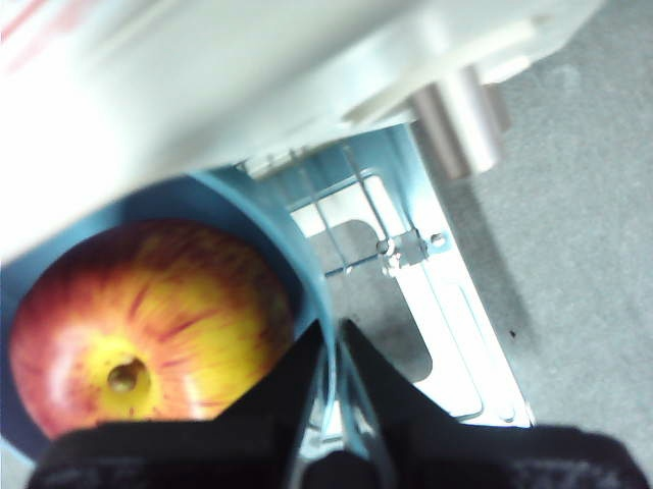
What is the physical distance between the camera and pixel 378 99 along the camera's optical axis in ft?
0.238

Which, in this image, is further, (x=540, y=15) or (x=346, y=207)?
(x=346, y=207)

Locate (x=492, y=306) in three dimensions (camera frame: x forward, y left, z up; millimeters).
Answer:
(252, -86, -35)

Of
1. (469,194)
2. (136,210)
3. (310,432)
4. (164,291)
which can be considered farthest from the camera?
(469,194)

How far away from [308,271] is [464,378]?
0.144 meters

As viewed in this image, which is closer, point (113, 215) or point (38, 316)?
point (38, 316)

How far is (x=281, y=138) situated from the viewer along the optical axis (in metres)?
0.072

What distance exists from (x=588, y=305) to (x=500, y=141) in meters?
0.193

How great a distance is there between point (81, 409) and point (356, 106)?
102 mm

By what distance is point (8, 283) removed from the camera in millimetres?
146

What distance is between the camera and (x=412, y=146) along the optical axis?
20.7 cm

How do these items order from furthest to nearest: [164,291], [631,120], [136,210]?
[631,120]
[136,210]
[164,291]

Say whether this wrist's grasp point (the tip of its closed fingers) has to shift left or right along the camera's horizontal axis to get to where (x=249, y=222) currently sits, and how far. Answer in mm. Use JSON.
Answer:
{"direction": "left", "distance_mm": 25}

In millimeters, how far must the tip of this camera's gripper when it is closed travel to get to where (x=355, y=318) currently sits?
151

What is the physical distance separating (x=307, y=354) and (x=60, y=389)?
0.064 meters

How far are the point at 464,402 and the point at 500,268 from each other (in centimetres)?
7.2

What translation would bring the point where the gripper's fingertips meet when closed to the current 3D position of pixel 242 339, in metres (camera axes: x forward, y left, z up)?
(-0.014, 0.024, 0.001)

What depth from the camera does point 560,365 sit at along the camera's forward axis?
248mm

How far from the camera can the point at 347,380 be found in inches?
4.06

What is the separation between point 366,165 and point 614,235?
0.123 m

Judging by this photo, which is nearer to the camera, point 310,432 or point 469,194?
point 310,432

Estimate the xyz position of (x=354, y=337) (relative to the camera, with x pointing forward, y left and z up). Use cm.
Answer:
(11.6, -0.5, -2.4)

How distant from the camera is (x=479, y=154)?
75mm

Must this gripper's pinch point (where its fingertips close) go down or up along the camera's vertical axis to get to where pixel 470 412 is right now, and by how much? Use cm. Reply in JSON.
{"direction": "down", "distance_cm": 5.8}

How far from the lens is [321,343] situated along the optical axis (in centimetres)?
11.3

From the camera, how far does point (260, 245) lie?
139mm

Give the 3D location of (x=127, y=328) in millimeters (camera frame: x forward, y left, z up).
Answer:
(116, 52, -21)
